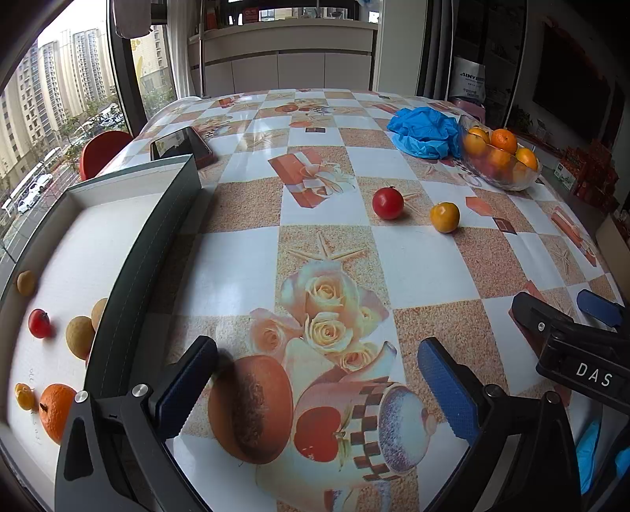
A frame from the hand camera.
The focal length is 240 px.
How wide is the red tomato at (388, 203) where the fingers would close on it?
1: 0.9 inches
2: 1.9 inches
-> 1
Depth-wise, the crumpled blue plastic bag at (423, 132) or the red tomato at (388, 203): which comes first?
1: the red tomato
2: the crumpled blue plastic bag
-> 1
Give me the range from the camera to the shallow white box at (118, 220).
1: 6.6 inches
2: 4.1 inches
-> 1
Identify the one closer to the camera: the small yellow-orange fruit at (444, 216) or the phone at (183, 145).
1: the phone
2: the small yellow-orange fruit
-> 2
